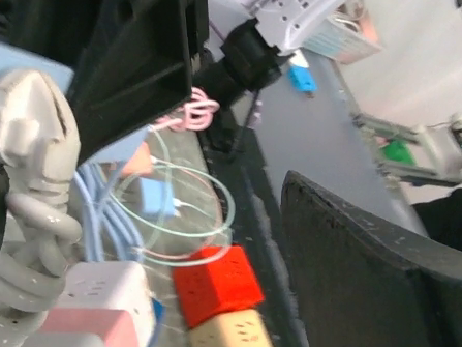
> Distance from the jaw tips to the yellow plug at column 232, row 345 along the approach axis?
1.8 cm
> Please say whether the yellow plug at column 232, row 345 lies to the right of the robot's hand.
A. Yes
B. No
A.
